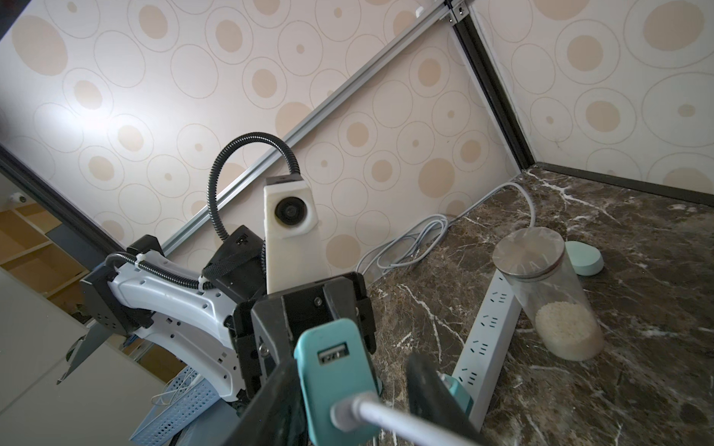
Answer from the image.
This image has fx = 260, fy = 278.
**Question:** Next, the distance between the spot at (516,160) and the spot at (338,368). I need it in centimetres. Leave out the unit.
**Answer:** 79.2

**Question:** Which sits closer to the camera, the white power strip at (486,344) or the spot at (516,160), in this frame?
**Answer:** white power strip at (486,344)

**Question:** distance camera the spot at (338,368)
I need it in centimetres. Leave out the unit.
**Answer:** 9.8

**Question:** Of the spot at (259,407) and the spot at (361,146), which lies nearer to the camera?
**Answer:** spot at (259,407)

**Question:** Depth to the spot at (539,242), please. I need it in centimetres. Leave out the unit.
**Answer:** 28.3

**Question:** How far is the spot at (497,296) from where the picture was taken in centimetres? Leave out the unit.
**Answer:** 41.5

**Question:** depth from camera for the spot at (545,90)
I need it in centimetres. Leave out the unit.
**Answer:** 53.6

